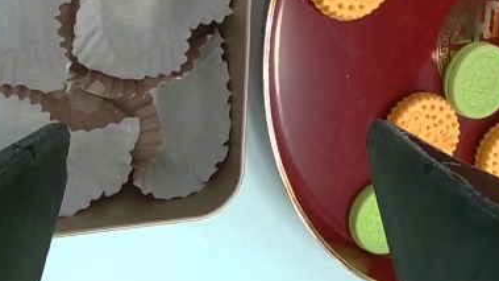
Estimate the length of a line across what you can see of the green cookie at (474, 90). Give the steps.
Actual size ~ 4.3 cm
Edge pixels: (466, 117), (490, 44)
Apparent size = sqrt((490 - 466)**2 + (117 - 44)**2) = 77 px
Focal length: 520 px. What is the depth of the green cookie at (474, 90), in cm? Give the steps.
Depth = focal length * actual size / apparent size = 520 * 4.3 / 77 = 29.0 cm
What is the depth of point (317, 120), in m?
0.276
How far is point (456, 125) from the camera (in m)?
0.291
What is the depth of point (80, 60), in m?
0.224
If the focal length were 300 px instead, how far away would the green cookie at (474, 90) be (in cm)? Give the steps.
Depth = focal length * actual size / apparent size = 300 * 4.3 / 77 = 16.8 cm
